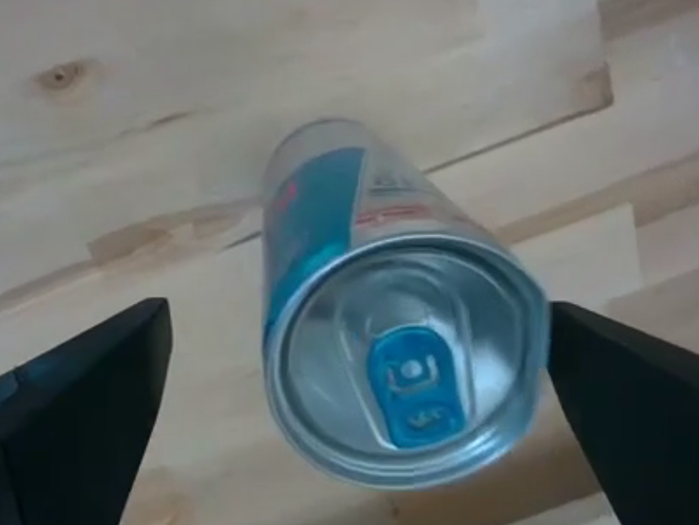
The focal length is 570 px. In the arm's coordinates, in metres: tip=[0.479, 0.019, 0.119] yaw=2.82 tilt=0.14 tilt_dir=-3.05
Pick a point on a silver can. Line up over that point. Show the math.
Silver can: at (409, 308)
Going straight down, the gripper lands at: (359, 323)
Offset right in the image ≈ 0.005 m
Offset up in the image ≈ 0.009 m
Image right, in the arm's axes = (cos(yaw), sin(yaw)) = (cos(2.82), sin(2.82)) = (-0.949, 0.316)
Image up, in the arm's axes = (-sin(yaw), cos(yaw)) = (-0.316, -0.949)
Move = offset right × image right + offset up × image up = 0.005 × (-0.949, 0.316) + 0.009 × (-0.316, -0.949) = (-0.008, -0.007) m
Target = tip + move = (0.479, 0.019) + (-0.008, -0.007) = (0.471, 0.012) m
Length of the move = √((-0.008)² + (-0.007)²) = 0.011 m
Lined up to begin with (within 0.02 m)? 0.011 < 0.02, so yes
